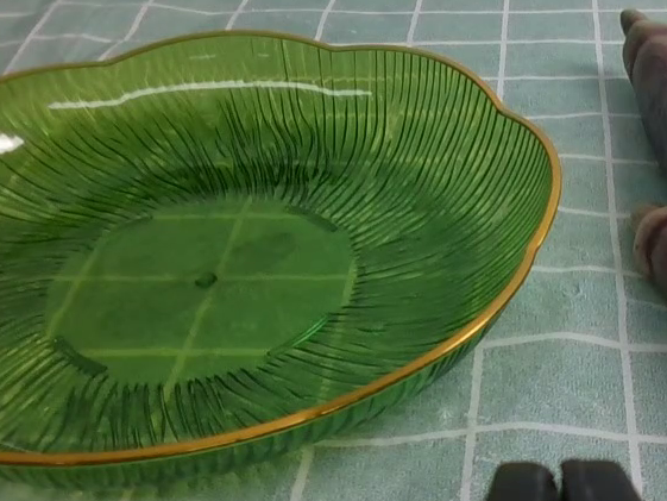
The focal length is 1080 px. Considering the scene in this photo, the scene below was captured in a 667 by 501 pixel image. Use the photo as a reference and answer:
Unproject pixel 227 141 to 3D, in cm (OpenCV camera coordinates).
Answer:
(-4.4, -4.7, 47.5)

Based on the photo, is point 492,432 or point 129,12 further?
point 129,12

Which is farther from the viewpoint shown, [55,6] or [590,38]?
[55,6]

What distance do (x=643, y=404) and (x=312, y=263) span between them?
0.137 m

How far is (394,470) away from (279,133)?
0.198m

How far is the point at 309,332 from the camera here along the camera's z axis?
1.209 feet

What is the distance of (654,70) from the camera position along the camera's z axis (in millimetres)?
445

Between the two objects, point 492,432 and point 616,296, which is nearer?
point 492,432

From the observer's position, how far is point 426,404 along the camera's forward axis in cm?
33.5

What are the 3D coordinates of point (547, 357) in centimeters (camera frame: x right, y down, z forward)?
(6.8, 3.5, 34.3)

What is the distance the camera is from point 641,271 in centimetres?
36.7

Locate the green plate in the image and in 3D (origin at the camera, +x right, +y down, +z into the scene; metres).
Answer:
[156, 256], at (-0.065, 0.002, 0.421)

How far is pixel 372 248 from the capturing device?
1.329 ft

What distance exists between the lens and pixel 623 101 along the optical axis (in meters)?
0.484

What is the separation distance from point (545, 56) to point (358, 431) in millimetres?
271

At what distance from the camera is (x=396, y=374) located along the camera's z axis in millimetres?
290

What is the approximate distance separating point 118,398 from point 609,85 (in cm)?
27.3

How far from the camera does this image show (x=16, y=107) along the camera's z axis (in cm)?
46.0
